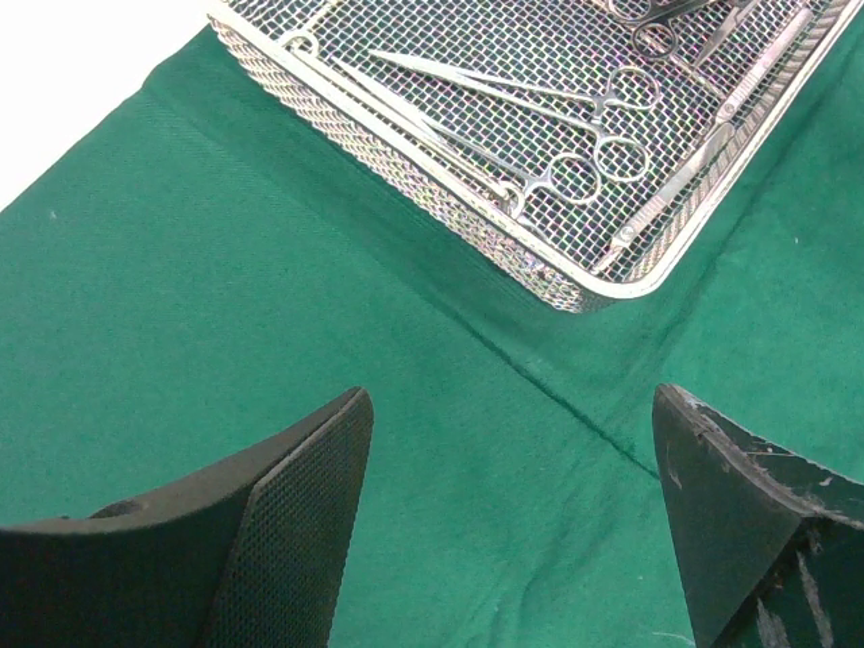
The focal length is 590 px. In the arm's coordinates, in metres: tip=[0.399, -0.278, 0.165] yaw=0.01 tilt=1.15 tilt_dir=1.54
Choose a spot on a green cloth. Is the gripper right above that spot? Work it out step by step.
Green cloth: pixel (209, 280)
Going straight down, the gripper lands at: (484, 442)
Gap right in the picture ≈ -0.136 m
Gap up in the picture ≈ 0.075 m
Picture right, in the arm's axes = (cos(yaw), sin(yaw)) = (cos(0.01), sin(0.01)) = (1.000, 0.010)
Picture up, in the arm's axes = (-sin(yaw), cos(yaw)) = (-0.010, 1.000)
Move = gap right * picture right + gap up * picture up = -0.136 * (1.000, 0.010) + 0.075 * (-0.010, 1.000) = (-0.137, 0.074) m
Target = tip + move = (0.399, -0.278) + (-0.137, 0.074) = (0.262, -0.204) m
Length of the move = sqrt((-0.137)^2 + 0.074^2) = 0.156 m
Lined up (within 0.02 m)? 0.156 >= 0.02, so no
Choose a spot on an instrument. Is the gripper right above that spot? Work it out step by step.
Instrument: pixel (465, 77)
Going straight down, the gripper lands at: (484, 442)
Gap right in the picture ≈ -0.016 m
Gap up in the picture ≈ 0.192 m
Picture right, in the arm's axes = (cos(yaw), sin(yaw)) = (cos(0.01), sin(0.01)) = (1.000, 0.010)
Picture up, in the arm's axes = (-sin(yaw), cos(yaw)) = (-0.010, 1.000)
Move = gap right * picture right + gap up * picture up = -0.016 * (1.000, 0.010) + 0.192 * (-0.010, 1.000) = (-0.018, 0.192) m
Target = tip + move = (0.399, -0.278) + (-0.018, 0.192) = (0.381, -0.086) m
Length of the move = sqrt((-0.018)^2 + 0.192^2) = 0.193 m
Lined up (within 0.02 m)? 0.193 >= 0.02, so no
